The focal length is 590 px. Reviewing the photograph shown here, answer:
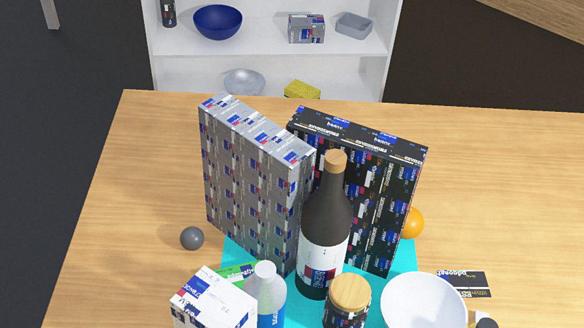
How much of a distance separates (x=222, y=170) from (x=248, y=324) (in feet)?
0.828

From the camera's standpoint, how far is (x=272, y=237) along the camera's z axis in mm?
937

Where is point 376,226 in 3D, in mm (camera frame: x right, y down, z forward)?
(133, 98, 924)

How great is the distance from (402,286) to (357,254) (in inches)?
3.55

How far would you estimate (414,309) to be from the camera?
3.161 feet

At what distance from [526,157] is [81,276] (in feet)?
2.982

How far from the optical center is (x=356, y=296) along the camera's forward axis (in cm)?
86.1

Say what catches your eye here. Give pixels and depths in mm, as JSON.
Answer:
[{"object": "bottle", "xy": [267, 295], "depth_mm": 818}, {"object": "ball", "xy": [191, 238], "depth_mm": 998}, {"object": "jar", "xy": [347, 302], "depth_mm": 853}]

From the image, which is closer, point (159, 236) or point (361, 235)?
point (361, 235)

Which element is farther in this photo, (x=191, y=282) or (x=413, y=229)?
(x=413, y=229)

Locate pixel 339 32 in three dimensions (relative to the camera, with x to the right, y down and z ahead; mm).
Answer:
(166, -455, 2028)

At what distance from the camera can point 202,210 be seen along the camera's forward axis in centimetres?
109.1

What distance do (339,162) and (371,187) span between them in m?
0.118

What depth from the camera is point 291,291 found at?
0.980m

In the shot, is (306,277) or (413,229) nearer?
(306,277)

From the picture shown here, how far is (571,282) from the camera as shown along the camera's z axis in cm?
102.3

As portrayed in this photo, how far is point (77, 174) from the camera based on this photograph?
2198 millimetres

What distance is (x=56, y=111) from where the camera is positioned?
2.433m
